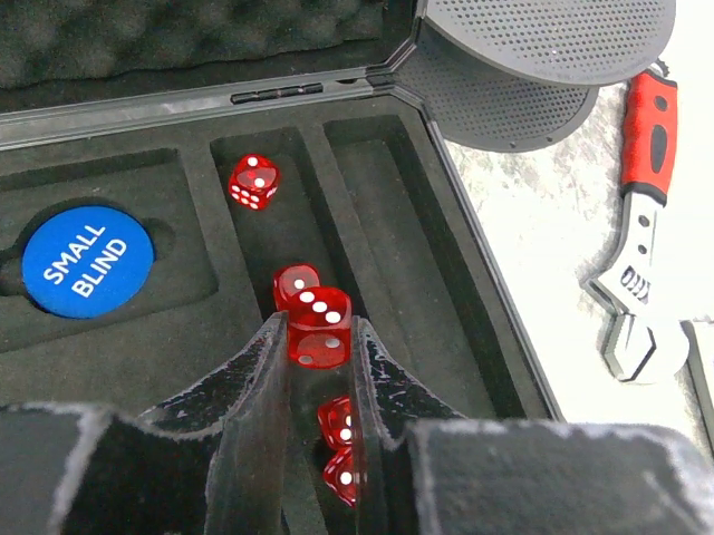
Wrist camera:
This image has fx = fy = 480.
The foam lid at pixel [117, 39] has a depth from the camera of 19.1 cm.
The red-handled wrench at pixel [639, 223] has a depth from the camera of 31.4 cm.
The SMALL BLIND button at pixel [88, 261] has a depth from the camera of 18.9 cm.
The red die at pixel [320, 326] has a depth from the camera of 14.0 cm.
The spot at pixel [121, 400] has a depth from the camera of 16.1 cm.
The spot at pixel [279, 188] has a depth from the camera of 22.4 cm.
